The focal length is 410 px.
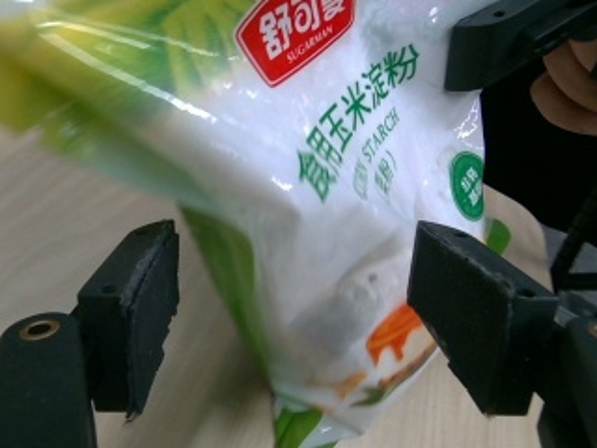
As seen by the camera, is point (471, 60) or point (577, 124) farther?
point (577, 124)

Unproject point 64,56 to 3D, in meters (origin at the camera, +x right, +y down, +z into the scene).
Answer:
(-0.041, -0.029, 0.067)

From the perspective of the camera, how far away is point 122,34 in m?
0.073

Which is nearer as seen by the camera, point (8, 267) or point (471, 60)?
point (471, 60)

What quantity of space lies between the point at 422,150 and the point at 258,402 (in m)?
0.114

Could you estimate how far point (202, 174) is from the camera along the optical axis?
0.087 m

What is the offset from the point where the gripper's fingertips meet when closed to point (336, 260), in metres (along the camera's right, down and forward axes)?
(0.012, 0.003, 0.002)

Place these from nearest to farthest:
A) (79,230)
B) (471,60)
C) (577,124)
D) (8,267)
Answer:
1. (471,60)
2. (8,267)
3. (79,230)
4. (577,124)

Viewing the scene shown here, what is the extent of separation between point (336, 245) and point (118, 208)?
0.412ft

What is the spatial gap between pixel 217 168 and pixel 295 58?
1.33 inches

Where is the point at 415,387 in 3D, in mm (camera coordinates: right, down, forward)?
(54, 77, 195)

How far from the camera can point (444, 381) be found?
20.4 cm

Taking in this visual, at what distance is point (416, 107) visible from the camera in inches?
5.12

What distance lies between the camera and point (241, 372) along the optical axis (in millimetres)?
166

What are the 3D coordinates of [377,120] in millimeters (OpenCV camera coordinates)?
(22, -30, 118)

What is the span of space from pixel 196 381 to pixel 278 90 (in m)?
0.117

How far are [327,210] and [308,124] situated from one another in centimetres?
2.2

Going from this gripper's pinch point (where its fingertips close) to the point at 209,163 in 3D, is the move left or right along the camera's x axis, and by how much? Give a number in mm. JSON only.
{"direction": "left", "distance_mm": 18}

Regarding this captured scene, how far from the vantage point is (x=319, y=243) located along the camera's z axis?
0.109m

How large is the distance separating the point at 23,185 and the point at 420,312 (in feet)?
0.589

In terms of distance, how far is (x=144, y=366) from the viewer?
0.073m

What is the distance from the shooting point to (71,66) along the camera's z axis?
0.068 metres

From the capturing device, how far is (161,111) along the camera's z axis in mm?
77

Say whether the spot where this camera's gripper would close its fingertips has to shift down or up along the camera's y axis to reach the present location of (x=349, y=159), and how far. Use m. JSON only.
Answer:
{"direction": "up", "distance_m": 0.025}

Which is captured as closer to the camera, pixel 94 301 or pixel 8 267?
pixel 94 301

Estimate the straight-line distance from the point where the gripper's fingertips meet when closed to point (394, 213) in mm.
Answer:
33

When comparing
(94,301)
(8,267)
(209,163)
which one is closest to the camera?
(94,301)
